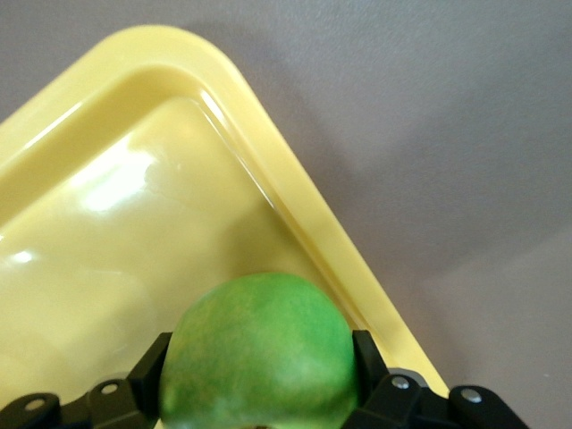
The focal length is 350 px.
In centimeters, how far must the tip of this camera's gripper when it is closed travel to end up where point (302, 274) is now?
3.9

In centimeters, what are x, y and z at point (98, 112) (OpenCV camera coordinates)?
(-7.5, -4.1, 13.6)

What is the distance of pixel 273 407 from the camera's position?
11.0cm

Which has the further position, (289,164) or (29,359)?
(29,359)

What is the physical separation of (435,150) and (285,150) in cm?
8.0

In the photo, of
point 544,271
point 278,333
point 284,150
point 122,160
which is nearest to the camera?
point 278,333

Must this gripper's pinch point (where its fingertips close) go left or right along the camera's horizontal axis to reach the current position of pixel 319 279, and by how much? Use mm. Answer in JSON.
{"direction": "right", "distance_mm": 27}

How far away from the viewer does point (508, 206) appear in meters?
0.180

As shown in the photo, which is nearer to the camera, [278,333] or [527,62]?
[278,333]

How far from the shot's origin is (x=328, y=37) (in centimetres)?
15.4

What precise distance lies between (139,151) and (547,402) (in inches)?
11.37

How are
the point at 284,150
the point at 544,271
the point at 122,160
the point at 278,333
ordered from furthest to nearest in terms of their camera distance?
the point at 544,271
the point at 122,160
the point at 284,150
the point at 278,333

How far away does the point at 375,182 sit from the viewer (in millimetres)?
175

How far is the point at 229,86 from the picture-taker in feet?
0.430

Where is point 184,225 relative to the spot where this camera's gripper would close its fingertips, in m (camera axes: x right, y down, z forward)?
(-0.042, -0.055, 0.012)

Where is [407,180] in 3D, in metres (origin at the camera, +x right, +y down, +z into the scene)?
(0.061, -0.018, 0.175)

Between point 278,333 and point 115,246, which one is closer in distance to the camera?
point 278,333

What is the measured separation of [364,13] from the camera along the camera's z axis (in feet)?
0.494

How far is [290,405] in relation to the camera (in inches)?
4.35

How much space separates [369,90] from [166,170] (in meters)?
0.103

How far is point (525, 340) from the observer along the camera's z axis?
207mm

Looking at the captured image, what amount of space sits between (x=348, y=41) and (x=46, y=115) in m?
0.127

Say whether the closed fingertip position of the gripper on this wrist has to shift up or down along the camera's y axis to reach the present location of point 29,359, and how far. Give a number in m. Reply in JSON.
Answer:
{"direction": "down", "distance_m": 0.024}

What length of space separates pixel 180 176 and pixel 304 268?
7.8 centimetres

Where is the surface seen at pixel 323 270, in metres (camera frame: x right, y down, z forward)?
(0.018, 0.028, 0.177)

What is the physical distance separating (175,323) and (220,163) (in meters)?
0.096

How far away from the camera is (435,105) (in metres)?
0.163
